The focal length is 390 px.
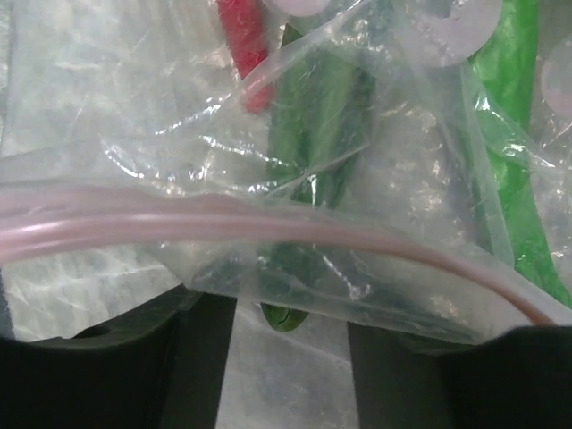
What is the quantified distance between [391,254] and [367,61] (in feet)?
0.22

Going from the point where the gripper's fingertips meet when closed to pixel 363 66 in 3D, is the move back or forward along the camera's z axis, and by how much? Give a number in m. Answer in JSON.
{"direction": "back", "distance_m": 0.024}

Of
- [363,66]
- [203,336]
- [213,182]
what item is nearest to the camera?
[203,336]

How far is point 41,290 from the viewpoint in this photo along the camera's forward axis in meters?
0.18

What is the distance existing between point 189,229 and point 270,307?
1.62 inches

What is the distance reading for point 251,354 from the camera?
0.17m

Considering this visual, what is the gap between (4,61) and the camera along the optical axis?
0.506ft

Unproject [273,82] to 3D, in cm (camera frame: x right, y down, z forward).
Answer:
(-0.4, -4.5, 13.3)

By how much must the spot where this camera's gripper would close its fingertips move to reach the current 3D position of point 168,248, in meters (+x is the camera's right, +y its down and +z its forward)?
(-0.047, -0.004, 0.006)

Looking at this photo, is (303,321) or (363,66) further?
(303,321)

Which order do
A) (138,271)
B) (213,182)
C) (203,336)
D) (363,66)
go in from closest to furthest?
(203,336) → (363,66) → (213,182) → (138,271)

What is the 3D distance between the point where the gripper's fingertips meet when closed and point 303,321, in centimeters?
3.1

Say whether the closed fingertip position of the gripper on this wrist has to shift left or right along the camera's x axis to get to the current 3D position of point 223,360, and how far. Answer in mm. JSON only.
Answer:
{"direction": "left", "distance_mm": 21}

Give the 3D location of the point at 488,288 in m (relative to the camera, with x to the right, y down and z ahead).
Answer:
(0.073, 0.026, 0.136)

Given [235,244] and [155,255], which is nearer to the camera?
[235,244]

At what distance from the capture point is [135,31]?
14.2 centimetres

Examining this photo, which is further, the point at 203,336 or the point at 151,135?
the point at 151,135

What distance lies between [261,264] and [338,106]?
6.1cm

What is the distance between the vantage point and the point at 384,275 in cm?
14.2

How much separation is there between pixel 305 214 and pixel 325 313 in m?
0.04

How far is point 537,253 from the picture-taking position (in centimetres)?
13.3

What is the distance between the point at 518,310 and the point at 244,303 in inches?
4.20

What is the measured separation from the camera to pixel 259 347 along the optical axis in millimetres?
170

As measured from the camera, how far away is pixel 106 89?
15.0 centimetres

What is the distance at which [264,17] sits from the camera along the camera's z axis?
0.13 m

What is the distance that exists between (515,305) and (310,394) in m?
0.09

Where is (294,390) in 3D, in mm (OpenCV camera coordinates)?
(4, 79, 173)
